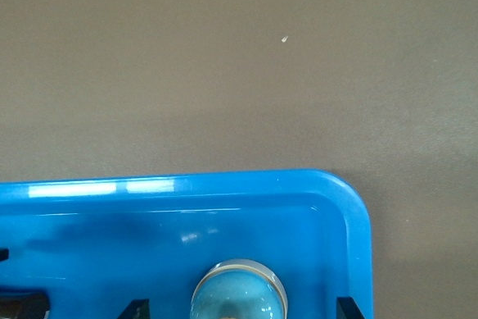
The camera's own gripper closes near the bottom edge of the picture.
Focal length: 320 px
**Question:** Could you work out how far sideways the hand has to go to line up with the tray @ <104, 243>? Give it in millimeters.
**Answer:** 104 millimeters left, more or less.

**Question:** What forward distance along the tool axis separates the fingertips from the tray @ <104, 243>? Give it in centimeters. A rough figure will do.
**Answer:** 7 centimeters in the pointing direction.

